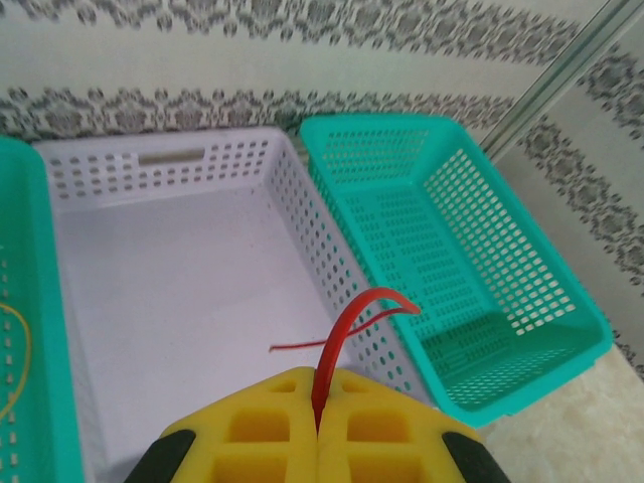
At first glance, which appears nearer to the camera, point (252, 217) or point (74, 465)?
point (74, 465)

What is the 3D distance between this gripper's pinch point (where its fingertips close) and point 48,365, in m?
0.22

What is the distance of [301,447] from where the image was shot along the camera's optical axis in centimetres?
6.1

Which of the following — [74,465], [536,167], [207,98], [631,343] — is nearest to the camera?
[74,465]

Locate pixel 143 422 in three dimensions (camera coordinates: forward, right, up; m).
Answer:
(0.325, -0.142, -0.147)

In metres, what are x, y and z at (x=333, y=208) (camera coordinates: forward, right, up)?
(0.423, 0.019, 0.038)

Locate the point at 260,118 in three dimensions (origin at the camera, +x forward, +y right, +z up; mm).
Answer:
(482, -67, 154)

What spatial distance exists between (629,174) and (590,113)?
11.4 centimetres

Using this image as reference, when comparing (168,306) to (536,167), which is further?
(536,167)

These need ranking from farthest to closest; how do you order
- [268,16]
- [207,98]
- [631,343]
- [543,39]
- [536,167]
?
1. [536,167]
2. [631,343]
3. [543,39]
4. [207,98]
5. [268,16]

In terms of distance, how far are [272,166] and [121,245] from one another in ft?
0.63

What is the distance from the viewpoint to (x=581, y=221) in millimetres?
659

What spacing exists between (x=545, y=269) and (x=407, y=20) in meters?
0.33

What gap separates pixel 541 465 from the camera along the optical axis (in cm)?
42.9

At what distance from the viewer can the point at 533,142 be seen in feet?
2.31

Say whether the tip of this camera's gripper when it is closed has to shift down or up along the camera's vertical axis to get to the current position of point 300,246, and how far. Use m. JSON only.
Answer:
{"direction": "up", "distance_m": 0.033}

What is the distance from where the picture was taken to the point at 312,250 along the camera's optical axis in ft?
1.46

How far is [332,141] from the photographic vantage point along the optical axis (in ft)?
1.55

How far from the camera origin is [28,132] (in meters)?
0.37

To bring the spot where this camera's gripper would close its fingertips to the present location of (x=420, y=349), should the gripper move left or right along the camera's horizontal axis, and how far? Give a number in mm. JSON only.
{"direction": "right", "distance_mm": 87}

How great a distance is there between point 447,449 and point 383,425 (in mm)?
16

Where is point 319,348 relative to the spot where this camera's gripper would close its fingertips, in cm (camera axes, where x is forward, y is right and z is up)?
(32.0, 0.4, -7.4)

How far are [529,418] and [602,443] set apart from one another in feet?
0.34

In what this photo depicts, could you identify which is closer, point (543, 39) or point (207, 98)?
point (207, 98)

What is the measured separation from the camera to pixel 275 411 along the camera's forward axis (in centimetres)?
7.2

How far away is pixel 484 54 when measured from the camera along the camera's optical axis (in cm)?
54.9

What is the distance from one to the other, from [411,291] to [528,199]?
390mm
